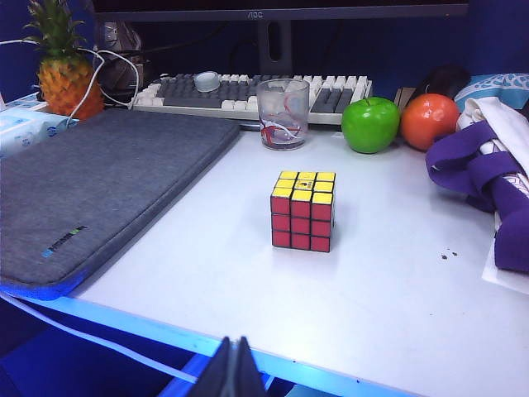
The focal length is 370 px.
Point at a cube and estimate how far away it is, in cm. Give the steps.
Location: (302, 198)
Edge pixels: (300, 249), (303, 171)
Size in pixels = sqrt((303 - 300)^2 + (249 - 171)^2) = 78 px
Actual size: about 7.7 cm
Distance from the camera = focal length * actual size / size in pixels = 370 * 7.7 / 78 = 36.5 cm
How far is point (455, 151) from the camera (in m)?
0.406
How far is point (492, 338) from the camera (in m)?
0.270
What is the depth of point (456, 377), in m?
0.247
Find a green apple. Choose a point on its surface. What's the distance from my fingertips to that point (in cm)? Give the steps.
Where the fingertips would meet: pixel (234, 343), depth: about 9.6 cm
Green apple: pixel (369, 120), depth: about 50.4 cm
Forward = object depth - fingertip depth = 50.4 - 9.6 = 40.8 cm
Right of the fingertips: about 14.4 cm
Down from the fingertips: about -14.0 cm
Straight-line distance = sqrt(forward^2 + right^2 + down^2) = sqrt(40.8^2 + 14.4^2 + (-14.0)^2) = 45.5 cm
